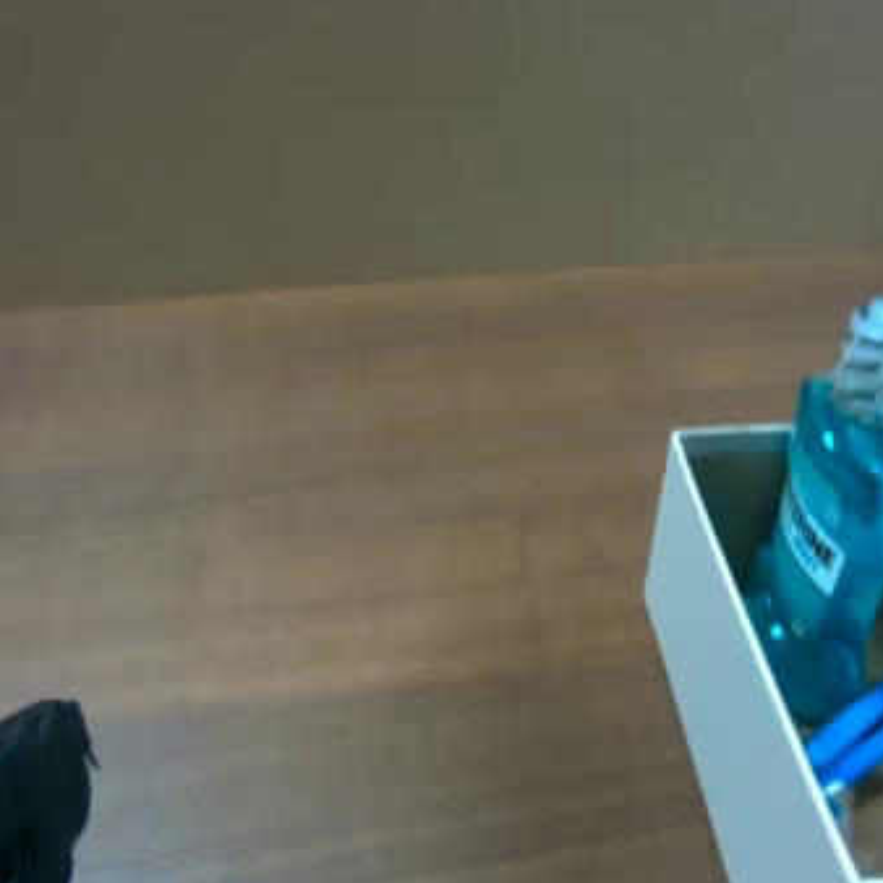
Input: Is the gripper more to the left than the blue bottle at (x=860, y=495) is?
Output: Yep
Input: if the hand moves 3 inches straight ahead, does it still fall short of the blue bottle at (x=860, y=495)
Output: Yep
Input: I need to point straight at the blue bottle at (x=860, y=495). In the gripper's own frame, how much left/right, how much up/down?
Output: 4.9 inches right / 2.8 inches down
